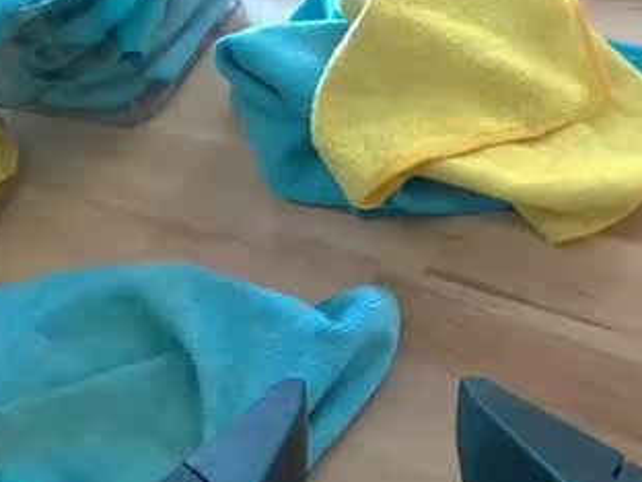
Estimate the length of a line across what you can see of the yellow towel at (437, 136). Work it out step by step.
Real size ≈ 14.3 cm
Edges: (354, 202), (585, 20)
Size in the image = √((585 − 354)² + (202 − 20)²) = 294 px
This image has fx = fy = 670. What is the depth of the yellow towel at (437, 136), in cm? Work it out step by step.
Distance from the camera = focal length × real size / size in the image = 670 × 14.3 / 294 = 32.6 cm
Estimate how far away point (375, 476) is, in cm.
28.2
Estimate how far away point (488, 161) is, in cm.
30.7
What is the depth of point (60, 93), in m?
0.472
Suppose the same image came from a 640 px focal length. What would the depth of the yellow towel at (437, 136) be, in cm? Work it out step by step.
Distance from the camera = focal length × real size / size in the image = 640 × 14.3 / 294 = 31.1 cm
